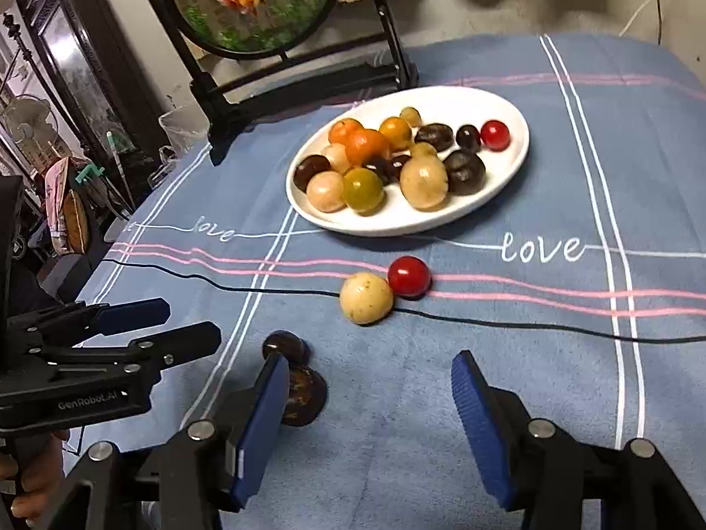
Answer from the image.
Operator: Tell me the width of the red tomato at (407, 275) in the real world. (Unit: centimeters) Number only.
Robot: 3.2
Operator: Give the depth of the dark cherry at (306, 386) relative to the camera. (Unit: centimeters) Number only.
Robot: 23.1
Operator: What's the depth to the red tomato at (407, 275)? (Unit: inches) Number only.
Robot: 10.1
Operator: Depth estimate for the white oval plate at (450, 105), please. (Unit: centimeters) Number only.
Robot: 40.0
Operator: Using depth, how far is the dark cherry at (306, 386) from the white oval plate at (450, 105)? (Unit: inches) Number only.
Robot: 13.9
